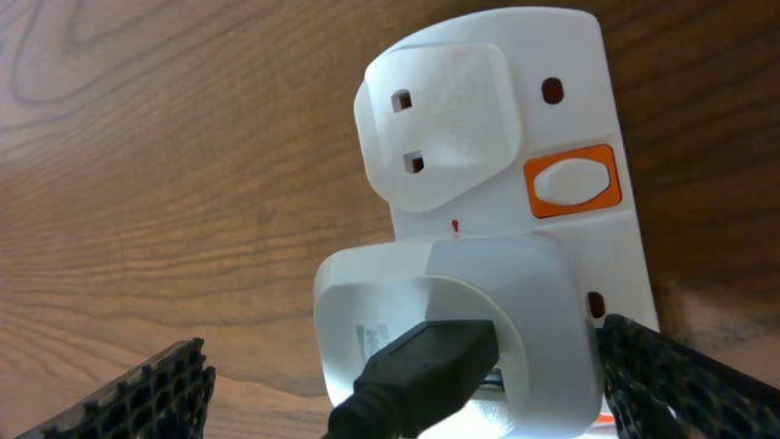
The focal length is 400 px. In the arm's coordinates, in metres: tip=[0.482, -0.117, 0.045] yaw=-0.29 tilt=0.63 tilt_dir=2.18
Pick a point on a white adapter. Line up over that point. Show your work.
White adapter: pixel (536, 293)
Where the gripper would land: (385, 362)
Gap right in the image ≈ 0.034 m
Gap up in the image ≈ 0.022 m
Image right, in the arm's axes = (cos(yaw), sin(yaw)) = (cos(-0.29), sin(-0.29)) = (0.958, -0.286)
Image up, in the arm's axes = (-sin(yaw), cos(yaw)) = (0.286, 0.958)
Move = gap right × image right + gap up × image up = 0.034 × (0.958, -0.286) + 0.022 × (0.286, 0.958) = (0.039, 0.011) m
New position = tip + move = (0.482, -0.117) + (0.039, 0.011) = (0.521, -0.106) m
Distance to move = √(0.039² + 0.011²) = 0.041 m
Lined up before moving (within 0.02 m)? 0.041 ≥ 0.02, so no
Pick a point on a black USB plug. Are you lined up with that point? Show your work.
Black USB plug: pixel (427, 371)
Where the gripper would land: (385, 362)
Gap right in the image ≈ 0.024 m
Gap up in the image ≈ 0.015 m (measured in the arm's xy plane; from this camera angle, the point appears below the landing spot)
Image right, in the arm's axes = (cos(yaw), sin(yaw)) = (cos(-0.29), sin(-0.29)) = (0.958, -0.286)
Image up, in the arm's axes = (-sin(yaw), cos(yaw)) = (0.286, 0.958)
Move = gap right × image right + gap up × image up = 0.024 × (0.958, -0.286) + 0.015 × (0.286, 0.958) = (0.027, 0.008) m
New position = tip + move = (0.482, -0.117) + (0.027, 0.008) = (0.509, -0.109) m
Distance to move = √(0.027² + 0.008²) = 0.028 m
Lined up (within 0.02 m)? 0.028 ≥ 0.02, so no
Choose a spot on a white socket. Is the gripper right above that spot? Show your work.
White socket: pixel (536, 146)
Where the gripper would land: (385, 362)
Gap right in the image ≈ 0.029 m
Gap up in the image ≈ 0.053 m
Image right, in the arm's axes = (cos(yaw), sin(yaw)) = (cos(-0.29), sin(-0.29)) = (0.958, -0.286)
Image up, in the arm's axes = (-sin(yaw), cos(yaw)) = (0.286, 0.958)
Move = gap right × image right + gap up × image up = 0.029 × (0.958, -0.286) + 0.053 × (0.286, 0.958) = (0.043, 0.042) m
New position = tip + move = (0.482, -0.117) + (0.043, 0.042) = (0.525, -0.075) m
Distance to move = √(0.043² + 0.042²) = 0.060 m
Lined up (within 0.02 m)? 0.060 ≥ 0.02, so no
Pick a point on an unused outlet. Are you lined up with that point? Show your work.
Unused outlet: pixel (445, 116)
Where the gripper would land: (385, 362)
Gap right in the image ≈ 0.007 m
Gap up in the image ≈ 0.061 m
Image right, in the arm's axes = (cos(yaw), sin(yaw)) = (cos(-0.29), sin(-0.29)) = (0.958, -0.286)
Image up, in the arm's axes = (-sin(yaw), cos(yaw)) = (0.286, 0.958)
Move = gap right × image right + gap up × image up = 0.007 × (0.958, -0.286) + 0.061 × (0.286, 0.958) = (0.024, 0.056) m
New position = tip + move = (0.482, -0.117) + (0.024, 0.056) = (0.506, -0.061) m
Distance to move = √(0.024² + 0.056²) = 0.061 m
Lined up (within 0.02 m)? 0.061 ≥ 0.02, so no
